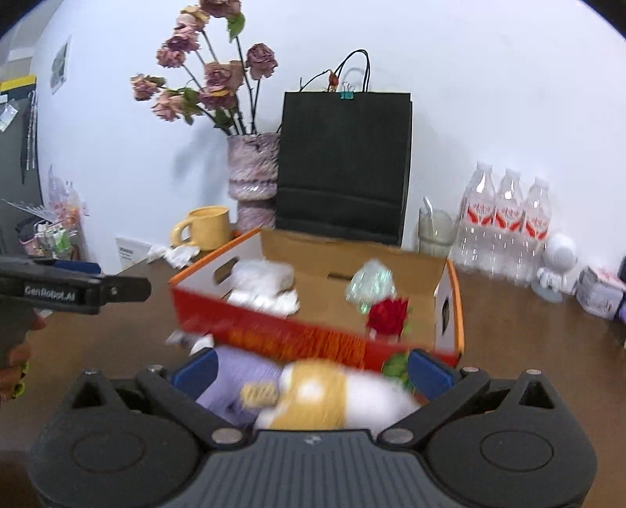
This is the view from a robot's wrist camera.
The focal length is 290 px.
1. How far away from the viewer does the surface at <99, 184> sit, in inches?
roughly 41.8 in
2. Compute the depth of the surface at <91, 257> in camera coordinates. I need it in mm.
roughly 1391 mm
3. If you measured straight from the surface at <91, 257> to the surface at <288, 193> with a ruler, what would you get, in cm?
roughly 155.1 cm
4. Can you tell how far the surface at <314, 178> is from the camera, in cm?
roughly 53.0 cm
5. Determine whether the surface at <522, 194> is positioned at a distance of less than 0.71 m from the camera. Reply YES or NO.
YES
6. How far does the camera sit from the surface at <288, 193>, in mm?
roughly 563 mm
